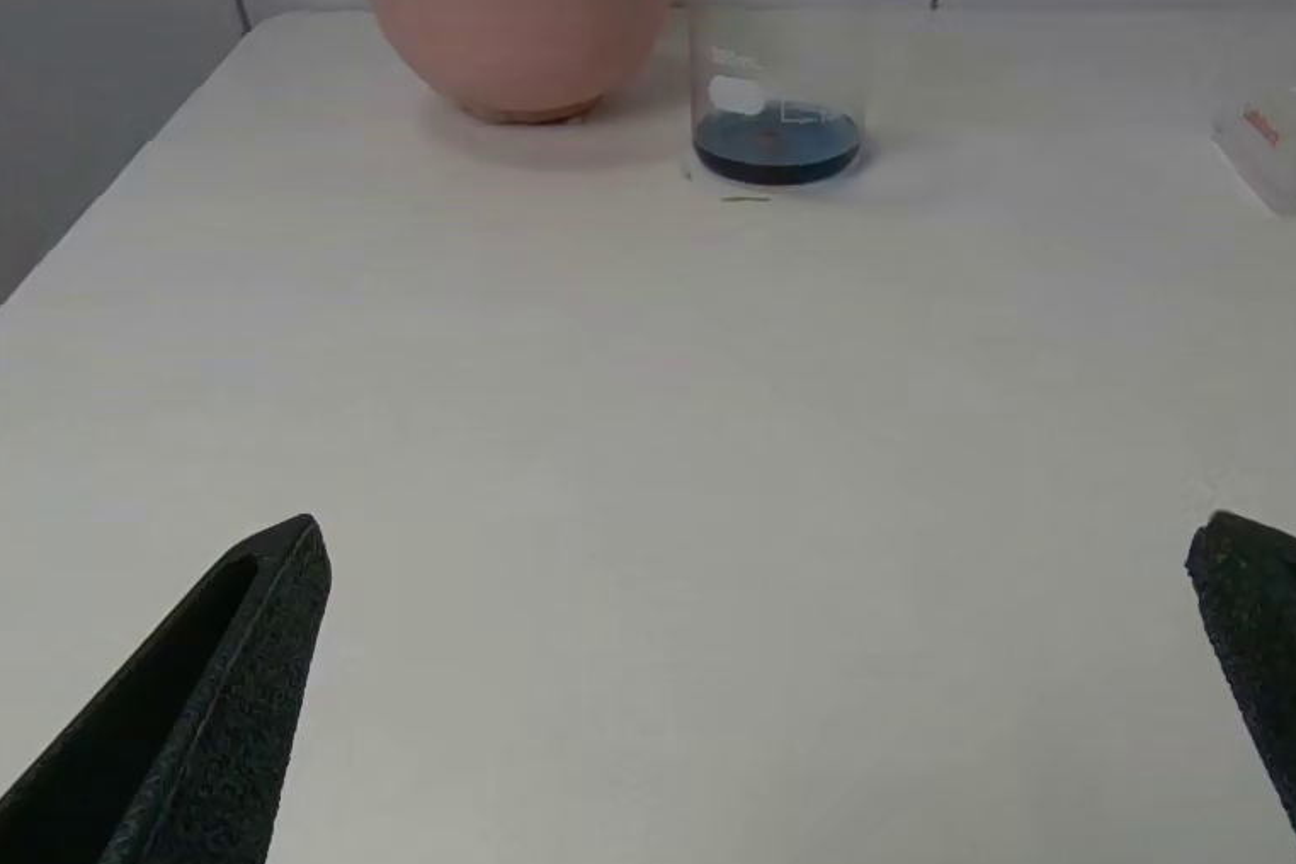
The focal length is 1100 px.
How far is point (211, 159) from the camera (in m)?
0.48
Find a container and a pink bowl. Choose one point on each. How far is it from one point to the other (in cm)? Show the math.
Container: at (784, 34), depth: about 41.7 cm
Pink bowl: at (521, 43), depth: about 45.6 cm
Difference in the image plane: about 10.8 cm
Depth difference = 45.6 - 41.7 = 3.9 cm
Distance = sqrt(difference in the image plane^2 + depth difference^2) = sqrt(10.8^2 + 3.9^2) = 11.5 cm
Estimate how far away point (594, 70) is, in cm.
47.7
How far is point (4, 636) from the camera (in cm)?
28.6
